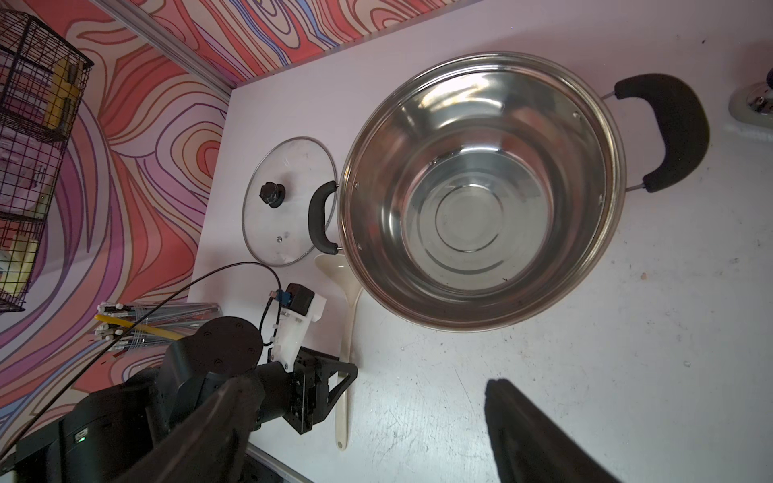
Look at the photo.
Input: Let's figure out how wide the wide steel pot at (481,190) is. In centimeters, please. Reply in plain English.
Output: The span of the wide steel pot at (481,190) from edge to edge is 26.4 centimeters.
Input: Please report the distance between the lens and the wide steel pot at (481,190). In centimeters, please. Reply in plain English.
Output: In camera coordinates, the wide steel pot at (481,190) has a depth of 36.7 centimeters.
